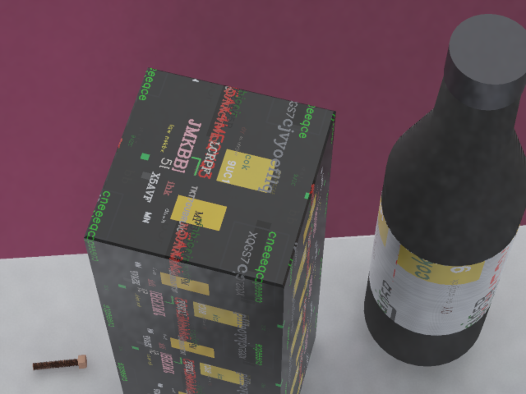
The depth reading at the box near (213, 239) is forty-seven centimetres.
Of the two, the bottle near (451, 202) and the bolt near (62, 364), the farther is the bolt.
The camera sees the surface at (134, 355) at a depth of fifty-six centimetres.
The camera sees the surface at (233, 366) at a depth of fifty-four centimetres.
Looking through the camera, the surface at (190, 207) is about forty-eight centimetres away.
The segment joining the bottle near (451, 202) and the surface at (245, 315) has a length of ten centimetres.
